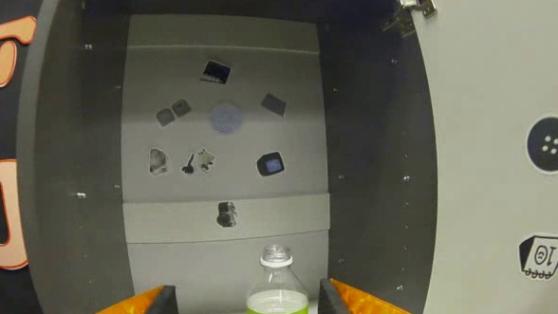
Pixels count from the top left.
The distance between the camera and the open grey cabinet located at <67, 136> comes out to 0.213 metres.
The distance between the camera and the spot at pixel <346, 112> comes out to 0.465 metres.
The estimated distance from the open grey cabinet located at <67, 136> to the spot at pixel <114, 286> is 0.226 metres.
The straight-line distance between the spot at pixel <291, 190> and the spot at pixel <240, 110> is 0.172 metres.
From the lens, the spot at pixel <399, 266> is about 0.340 metres away.
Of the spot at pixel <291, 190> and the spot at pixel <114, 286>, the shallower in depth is the spot at pixel <114, 286>.
